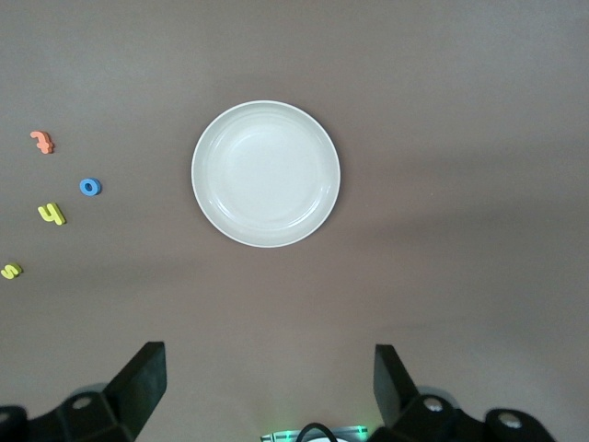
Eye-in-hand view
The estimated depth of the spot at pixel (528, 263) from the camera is 21.2 in.
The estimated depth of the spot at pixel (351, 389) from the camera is 24.4 in.
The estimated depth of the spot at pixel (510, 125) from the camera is 18.7 in.
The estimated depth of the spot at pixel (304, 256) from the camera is 21.1 in.
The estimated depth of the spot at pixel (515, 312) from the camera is 22.3 in.
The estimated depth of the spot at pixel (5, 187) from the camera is 19.9 in.
